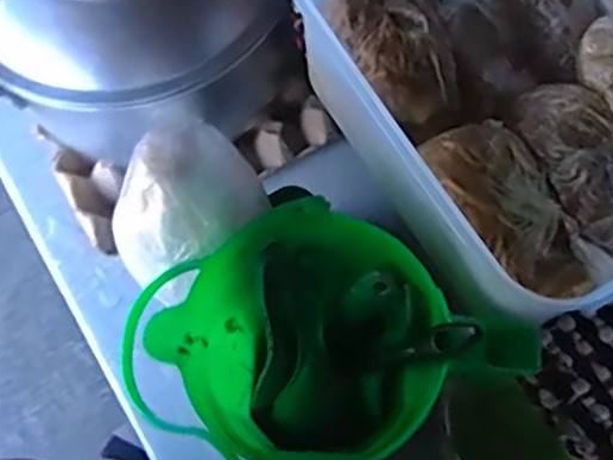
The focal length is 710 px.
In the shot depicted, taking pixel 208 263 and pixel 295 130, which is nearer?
pixel 208 263

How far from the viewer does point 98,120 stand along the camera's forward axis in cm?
68.0

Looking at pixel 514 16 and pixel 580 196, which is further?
pixel 514 16

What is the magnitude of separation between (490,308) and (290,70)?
33.8 centimetres

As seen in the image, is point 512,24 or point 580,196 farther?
point 512,24

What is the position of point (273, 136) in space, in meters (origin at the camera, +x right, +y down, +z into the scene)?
(-0.030, -0.087, 0.667)

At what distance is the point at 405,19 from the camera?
447 mm

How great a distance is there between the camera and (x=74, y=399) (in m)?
1.328

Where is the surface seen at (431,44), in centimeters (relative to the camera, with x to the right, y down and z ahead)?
(7.8, -11.4, 44.2)

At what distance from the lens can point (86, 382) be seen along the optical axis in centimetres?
133.9

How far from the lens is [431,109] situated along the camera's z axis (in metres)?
0.442

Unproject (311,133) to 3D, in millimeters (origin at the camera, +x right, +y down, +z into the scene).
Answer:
(6, -91, 684)

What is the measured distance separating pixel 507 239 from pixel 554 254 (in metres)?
0.029

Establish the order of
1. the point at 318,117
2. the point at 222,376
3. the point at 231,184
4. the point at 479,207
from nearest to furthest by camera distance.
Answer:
1. the point at 479,207
2. the point at 231,184
3. the point at 222,376
4. the point at 318,117

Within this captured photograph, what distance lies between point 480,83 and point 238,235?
7.38 inches

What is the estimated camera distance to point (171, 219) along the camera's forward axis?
16.31 inches

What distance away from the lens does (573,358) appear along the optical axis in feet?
1.500

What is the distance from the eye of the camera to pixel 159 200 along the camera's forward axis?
0.409 metres

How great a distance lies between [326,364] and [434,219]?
17.0 centimetres

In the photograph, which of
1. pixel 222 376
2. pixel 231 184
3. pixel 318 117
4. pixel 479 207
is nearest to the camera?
pixel 479 207

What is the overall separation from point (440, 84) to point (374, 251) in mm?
110

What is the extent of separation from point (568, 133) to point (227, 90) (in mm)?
309

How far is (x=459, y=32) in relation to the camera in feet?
1.567
